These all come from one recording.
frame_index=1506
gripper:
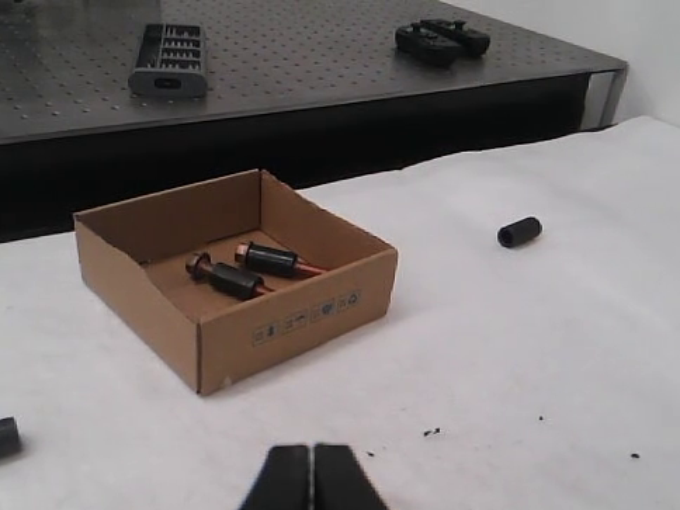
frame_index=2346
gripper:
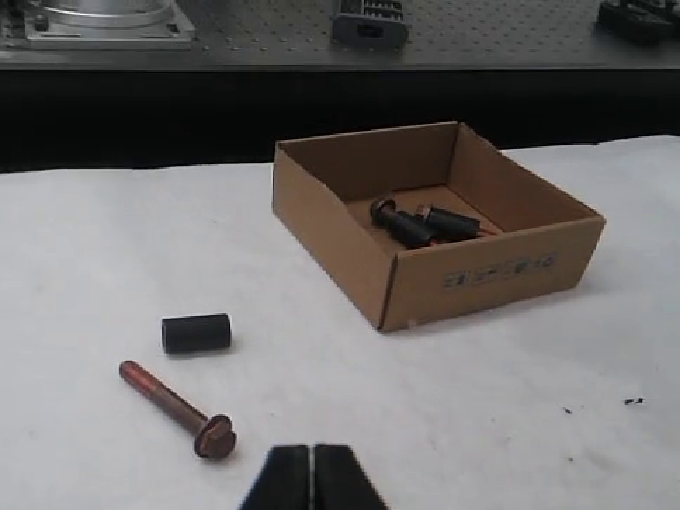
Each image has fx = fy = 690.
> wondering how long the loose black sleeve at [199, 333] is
1.3 inches
